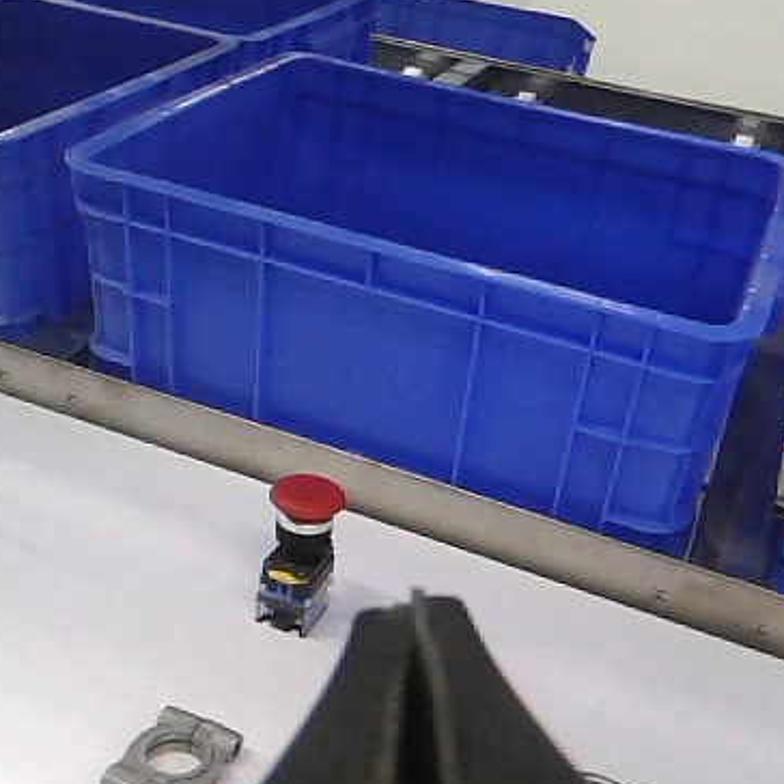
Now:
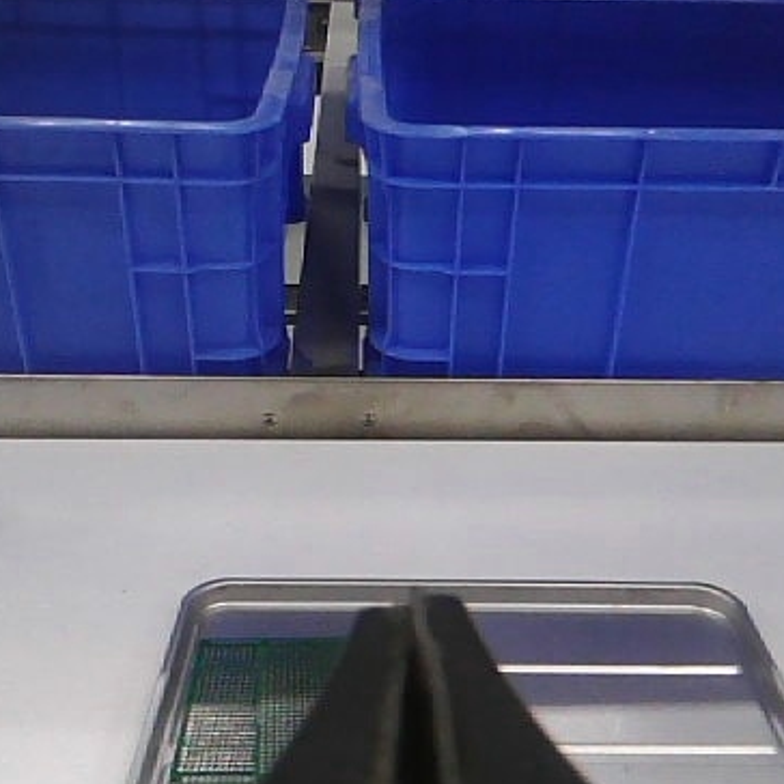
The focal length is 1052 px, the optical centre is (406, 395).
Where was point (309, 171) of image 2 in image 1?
hidden
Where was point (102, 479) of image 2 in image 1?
[494, 607]
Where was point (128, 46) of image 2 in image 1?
[611, 179]
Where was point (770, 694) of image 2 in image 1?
out of view
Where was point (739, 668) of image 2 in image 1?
out of view
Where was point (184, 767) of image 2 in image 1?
out of view
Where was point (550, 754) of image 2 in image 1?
on the gripper
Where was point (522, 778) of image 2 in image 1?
on the gripper
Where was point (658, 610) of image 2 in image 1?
out of view
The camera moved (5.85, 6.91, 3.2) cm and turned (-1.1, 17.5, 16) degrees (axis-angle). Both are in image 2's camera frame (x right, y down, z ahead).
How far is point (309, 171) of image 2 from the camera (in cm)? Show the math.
Same point in image 1: hidden, so can't triangulate
Depth by eye ~ 82.4 cm
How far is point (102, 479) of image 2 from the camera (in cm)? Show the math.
Same point in image 1: (494, 607)
Lens distortion: small
With the camera's turn undone = (494, 607) rotated by (1.1, -17.5, -16) degrees = (227, 601)
Parallax in x = 227 - 102 = 125 px
Pixels from centre = 227 - 406 = -179 px
Depth = (focal length * move right - pixels from centre * move ahead) / parallax = (1052 * 5.85 - (-179) * 3.2) / 125 = (6154.2 - (-572.8)) / 125 = 6727 / 125 = 53.8 cm
